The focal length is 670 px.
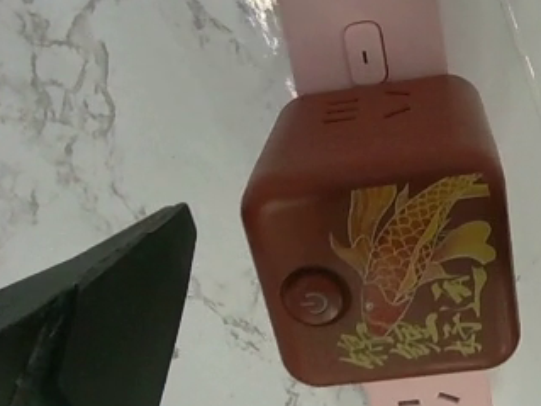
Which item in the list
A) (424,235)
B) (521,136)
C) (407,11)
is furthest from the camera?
(521,136)

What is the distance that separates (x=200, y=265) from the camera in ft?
0.851

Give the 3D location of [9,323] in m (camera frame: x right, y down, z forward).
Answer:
(-0.032, 0.015, 0.090)

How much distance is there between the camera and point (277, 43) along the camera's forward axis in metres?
0.212

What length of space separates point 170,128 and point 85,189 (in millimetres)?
42

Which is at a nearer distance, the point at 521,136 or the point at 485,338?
the point at 485,338

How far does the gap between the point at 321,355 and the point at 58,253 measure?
5.61 inches

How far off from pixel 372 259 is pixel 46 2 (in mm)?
142

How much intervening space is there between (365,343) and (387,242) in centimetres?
2.7

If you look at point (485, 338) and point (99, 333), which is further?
point (485, 338)

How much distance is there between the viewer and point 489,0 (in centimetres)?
19.2

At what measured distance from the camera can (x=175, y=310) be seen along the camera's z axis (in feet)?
0.477

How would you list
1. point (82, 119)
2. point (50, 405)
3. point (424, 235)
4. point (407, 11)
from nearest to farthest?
1. point (50, 405)
2. point (424, 235)
3. point (407, 11)
4. point (82, 119)

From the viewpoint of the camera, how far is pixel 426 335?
0.150m

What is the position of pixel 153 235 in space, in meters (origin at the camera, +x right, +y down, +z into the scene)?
(-0.021, 0.006, 0.129)

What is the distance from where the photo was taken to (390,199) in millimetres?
137

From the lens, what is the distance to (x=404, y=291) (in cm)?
14.6

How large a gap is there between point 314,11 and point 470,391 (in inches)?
5.57

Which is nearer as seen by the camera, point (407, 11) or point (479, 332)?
point (479, 332)

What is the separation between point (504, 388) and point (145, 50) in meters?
0.188

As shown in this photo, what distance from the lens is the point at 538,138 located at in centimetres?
21.0

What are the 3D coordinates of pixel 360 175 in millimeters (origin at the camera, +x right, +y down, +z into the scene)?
(19, -6, 138)

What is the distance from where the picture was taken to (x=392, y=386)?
23.6 centimetres
